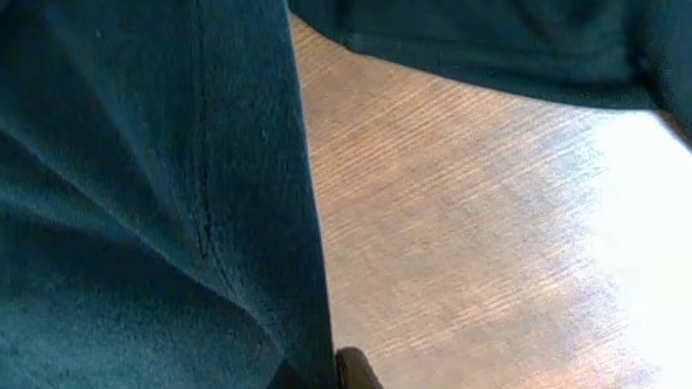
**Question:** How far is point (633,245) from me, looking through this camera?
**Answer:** 0.245 m

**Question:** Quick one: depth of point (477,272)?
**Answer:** 0.258 m

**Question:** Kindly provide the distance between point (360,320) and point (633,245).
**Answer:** 0.131 m

